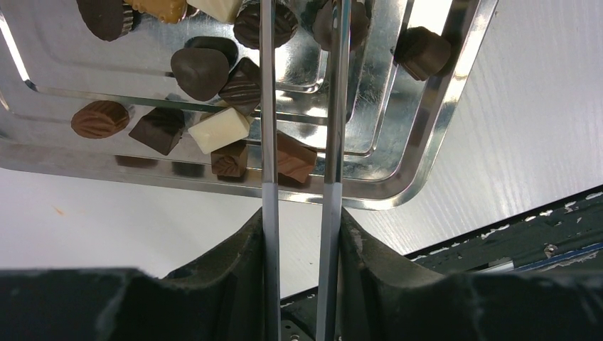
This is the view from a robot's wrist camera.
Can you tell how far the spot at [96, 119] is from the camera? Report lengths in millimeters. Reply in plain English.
Measured from the camera, the spot at [96, 119] is 201 mm away.

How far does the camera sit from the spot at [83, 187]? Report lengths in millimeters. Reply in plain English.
The spot at [83, 187] appears at a camera distance of 256 mm.

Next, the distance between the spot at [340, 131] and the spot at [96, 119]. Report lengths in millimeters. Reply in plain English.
The direct distance between the spot at [340, 131] and the spot at [96, 119] works out to 177 mm.

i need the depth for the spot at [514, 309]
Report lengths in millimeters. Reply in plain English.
Seen from the camera, the spot at [514, 309] lies at a depth of 32 mm.

